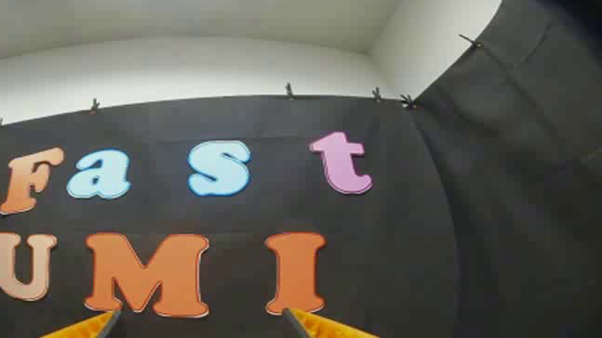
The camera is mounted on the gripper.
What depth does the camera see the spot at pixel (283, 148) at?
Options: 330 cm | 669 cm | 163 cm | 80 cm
80 cm
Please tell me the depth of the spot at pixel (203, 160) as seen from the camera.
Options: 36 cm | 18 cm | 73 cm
73 cm
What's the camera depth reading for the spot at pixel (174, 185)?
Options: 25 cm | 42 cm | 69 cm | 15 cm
69 cm
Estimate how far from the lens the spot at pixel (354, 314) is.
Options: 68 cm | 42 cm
68 cm
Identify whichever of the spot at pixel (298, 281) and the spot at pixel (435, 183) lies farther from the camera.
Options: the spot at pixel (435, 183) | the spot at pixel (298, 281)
the spot at pixel (435, 183)
